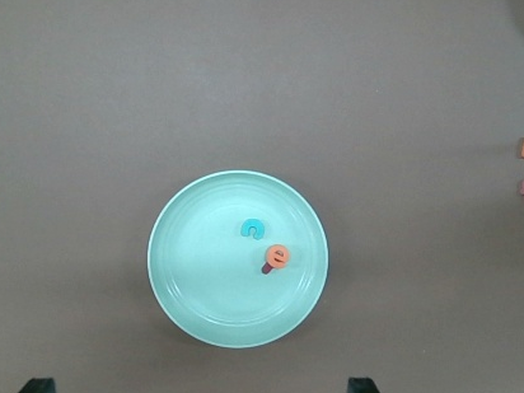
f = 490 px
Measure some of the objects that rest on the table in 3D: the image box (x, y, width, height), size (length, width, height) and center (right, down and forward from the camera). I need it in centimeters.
- mint green plate: [148, 170, 180, 178], [19.2, 19.2, 2.2], [-2.7, 7.0, 55.2] cm

